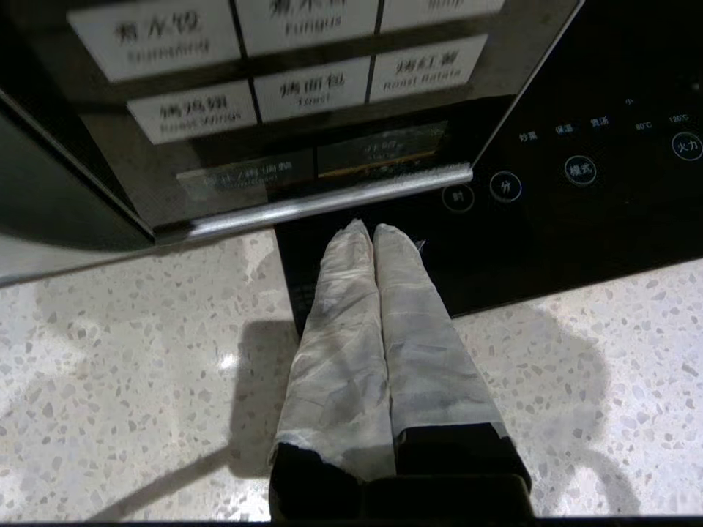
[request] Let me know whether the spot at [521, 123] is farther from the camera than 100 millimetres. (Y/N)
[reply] Y
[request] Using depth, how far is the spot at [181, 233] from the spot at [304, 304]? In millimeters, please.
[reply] 49 millimetres
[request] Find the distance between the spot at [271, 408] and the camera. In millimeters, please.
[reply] 162 millimetres
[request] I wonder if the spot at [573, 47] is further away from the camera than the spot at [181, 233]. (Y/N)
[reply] Y
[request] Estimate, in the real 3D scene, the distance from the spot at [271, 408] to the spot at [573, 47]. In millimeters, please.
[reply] 186 millimetres
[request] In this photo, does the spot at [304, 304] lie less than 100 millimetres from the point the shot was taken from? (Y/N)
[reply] N
